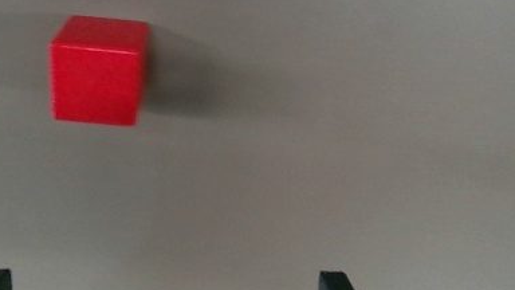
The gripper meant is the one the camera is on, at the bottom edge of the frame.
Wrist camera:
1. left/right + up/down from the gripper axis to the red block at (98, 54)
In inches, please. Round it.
2 inches to the left, 3 inches up
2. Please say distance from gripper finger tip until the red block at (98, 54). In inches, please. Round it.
6 inches
